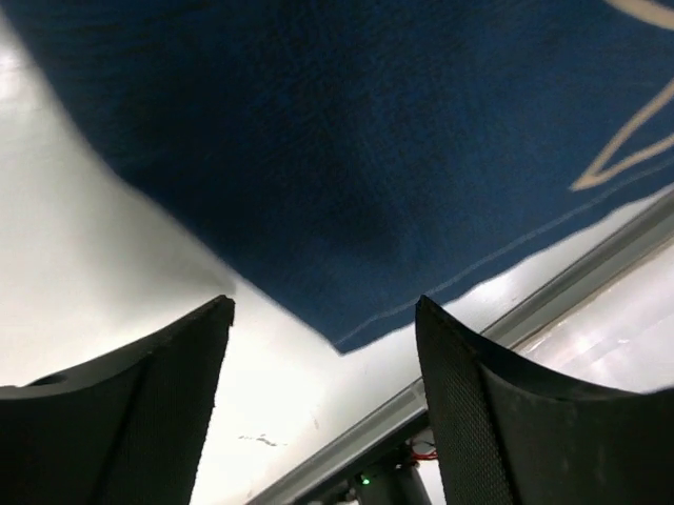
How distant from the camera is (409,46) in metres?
0.099

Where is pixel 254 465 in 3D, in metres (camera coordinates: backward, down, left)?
(-0.306, 0.156, 0.062)

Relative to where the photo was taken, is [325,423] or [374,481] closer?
[325,423]

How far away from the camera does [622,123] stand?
0.476 ft

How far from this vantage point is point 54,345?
13.7 centimetres

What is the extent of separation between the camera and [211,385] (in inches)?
4.92

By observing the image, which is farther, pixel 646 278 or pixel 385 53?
pixel 646 278

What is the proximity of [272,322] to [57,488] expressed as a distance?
11.0 centimetres

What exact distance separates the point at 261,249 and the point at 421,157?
5.9cm

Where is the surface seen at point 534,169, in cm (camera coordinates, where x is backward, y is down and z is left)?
(-14.9, -3.1, -7.1)

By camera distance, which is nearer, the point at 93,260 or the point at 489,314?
the point at 93,260

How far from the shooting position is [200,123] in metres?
0.097

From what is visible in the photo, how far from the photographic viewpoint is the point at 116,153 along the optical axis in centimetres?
9.6

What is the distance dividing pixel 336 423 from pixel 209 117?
253mm

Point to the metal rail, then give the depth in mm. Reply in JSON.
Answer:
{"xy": [549, 306], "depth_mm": 259}

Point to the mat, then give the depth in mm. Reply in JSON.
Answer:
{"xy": [348, 159], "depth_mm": 119}

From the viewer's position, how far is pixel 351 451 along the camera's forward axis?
13.76 inches

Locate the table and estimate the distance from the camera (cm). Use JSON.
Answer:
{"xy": [104, 263], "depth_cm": 11.8}

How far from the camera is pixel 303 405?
251 mm

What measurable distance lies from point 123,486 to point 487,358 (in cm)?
7.6
